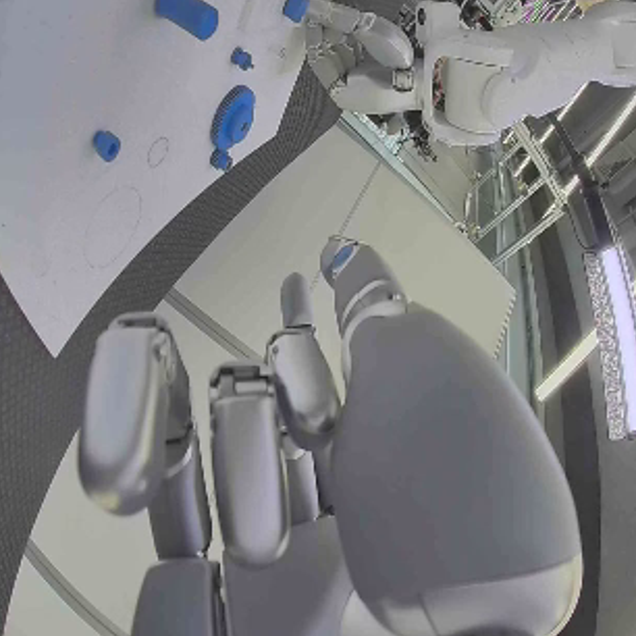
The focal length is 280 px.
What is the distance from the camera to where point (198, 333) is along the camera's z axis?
0.953 metres

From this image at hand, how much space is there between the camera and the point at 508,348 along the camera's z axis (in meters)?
1.809

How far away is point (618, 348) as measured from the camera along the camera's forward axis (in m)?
0.387

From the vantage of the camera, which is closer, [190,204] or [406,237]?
[190,204]

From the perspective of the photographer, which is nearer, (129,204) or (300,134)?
(129,204)

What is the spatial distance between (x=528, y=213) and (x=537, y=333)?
128.4 centimetres

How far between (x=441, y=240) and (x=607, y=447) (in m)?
1.641

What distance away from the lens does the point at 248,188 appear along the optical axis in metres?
0.502

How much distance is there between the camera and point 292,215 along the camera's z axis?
1.128 metres

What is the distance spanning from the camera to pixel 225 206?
0.457m

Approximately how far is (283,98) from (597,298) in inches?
29.75

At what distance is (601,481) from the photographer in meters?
1.077

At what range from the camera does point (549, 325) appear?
1811 mm

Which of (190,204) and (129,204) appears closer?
(129,204)

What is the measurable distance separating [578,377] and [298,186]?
2252mm

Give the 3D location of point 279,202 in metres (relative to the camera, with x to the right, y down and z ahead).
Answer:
(-0.163, -0.376, 1.121)

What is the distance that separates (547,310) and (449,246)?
1.444 meters

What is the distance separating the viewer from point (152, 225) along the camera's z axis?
0.911 ft

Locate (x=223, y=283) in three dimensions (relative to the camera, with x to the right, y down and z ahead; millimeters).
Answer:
(-349, -102, 1013)

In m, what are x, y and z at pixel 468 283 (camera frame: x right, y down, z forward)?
(0.752, -0.150, 1.274)

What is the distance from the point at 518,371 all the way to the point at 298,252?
183.3 centimetres

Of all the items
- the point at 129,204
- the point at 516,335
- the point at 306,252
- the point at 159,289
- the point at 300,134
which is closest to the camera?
the point at 129,204

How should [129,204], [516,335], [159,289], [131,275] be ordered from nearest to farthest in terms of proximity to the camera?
[129,204] < [131,275] < [159,289] < [516,335]
